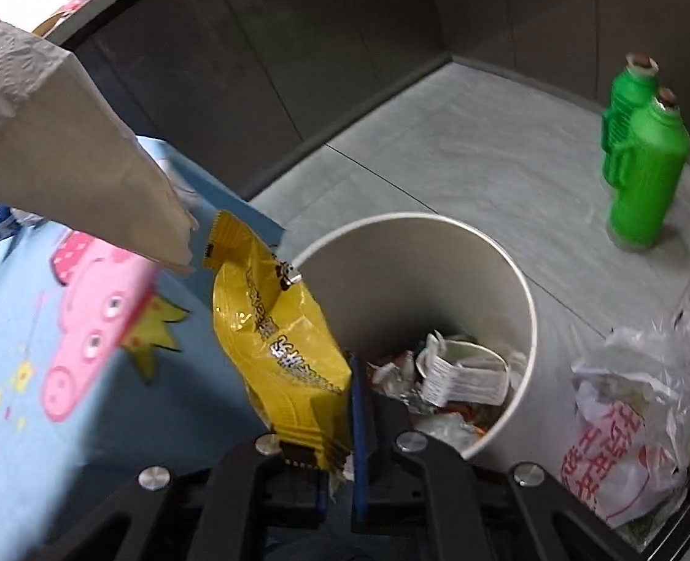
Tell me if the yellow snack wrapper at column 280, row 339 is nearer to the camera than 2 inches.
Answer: no
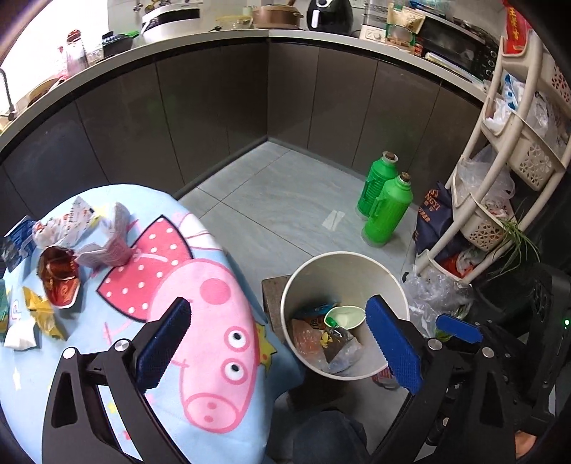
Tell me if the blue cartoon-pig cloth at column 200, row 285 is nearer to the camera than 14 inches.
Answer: yes
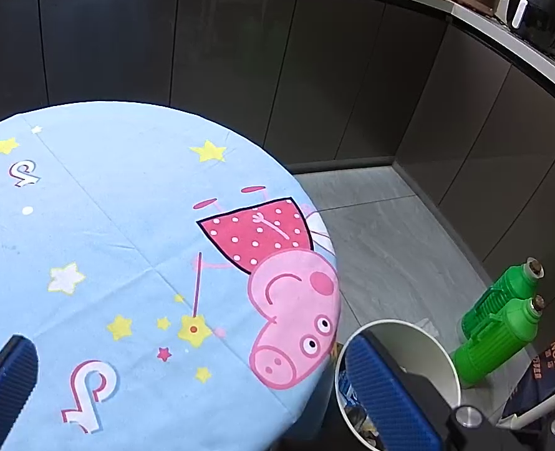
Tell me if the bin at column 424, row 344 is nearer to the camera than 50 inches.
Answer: yes
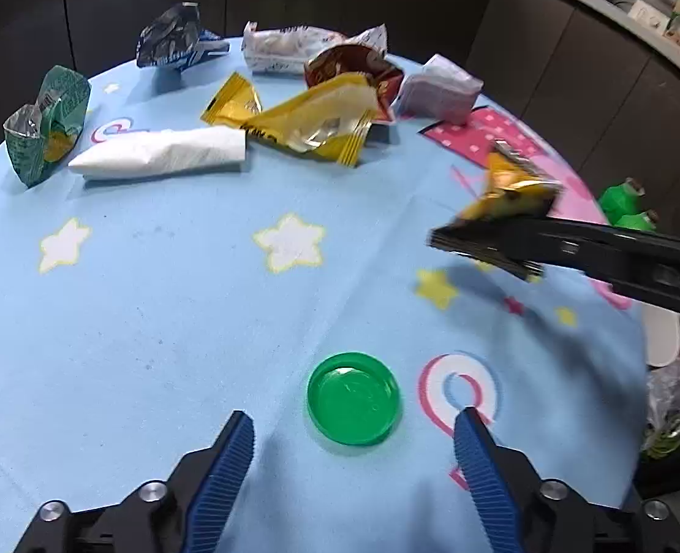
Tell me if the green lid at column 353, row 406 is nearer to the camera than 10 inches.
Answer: yes
